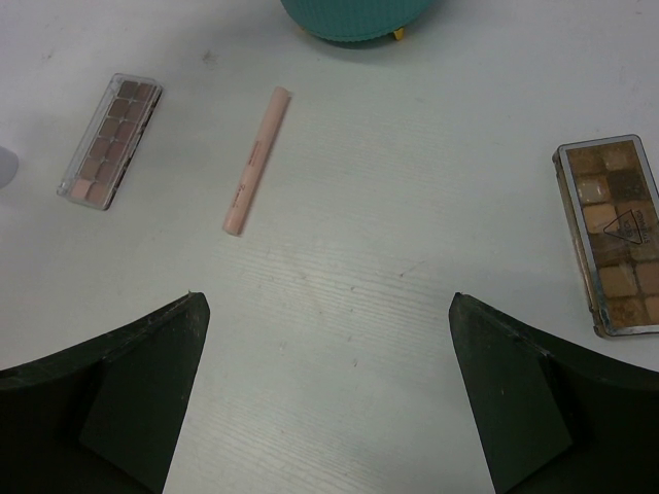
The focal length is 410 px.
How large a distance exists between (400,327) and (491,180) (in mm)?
124

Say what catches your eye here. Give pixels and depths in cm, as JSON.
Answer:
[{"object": "brown palette", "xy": [614, 236], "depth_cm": 25.5}]

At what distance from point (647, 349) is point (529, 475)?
212 mm

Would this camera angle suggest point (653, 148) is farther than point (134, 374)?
Yes

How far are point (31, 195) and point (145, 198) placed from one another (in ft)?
0.413

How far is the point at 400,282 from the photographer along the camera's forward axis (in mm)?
283

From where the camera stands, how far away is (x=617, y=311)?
244 millimetres

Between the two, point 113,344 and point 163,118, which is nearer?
point 113,344

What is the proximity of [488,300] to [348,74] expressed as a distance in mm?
213

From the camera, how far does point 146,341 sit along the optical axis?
10.2 centimetres

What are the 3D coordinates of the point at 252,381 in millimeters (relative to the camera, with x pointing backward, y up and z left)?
(-286, -96, 52)

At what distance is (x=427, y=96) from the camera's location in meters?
0.318

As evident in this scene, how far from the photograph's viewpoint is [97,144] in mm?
369

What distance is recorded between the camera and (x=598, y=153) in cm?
27.0

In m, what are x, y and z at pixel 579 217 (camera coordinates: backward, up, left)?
(-0.262, 0.018, -0.165)

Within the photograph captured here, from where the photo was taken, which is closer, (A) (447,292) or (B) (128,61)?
(A) (447,292)

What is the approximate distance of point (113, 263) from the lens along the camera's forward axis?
33.8 cm

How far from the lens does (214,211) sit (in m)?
0.331
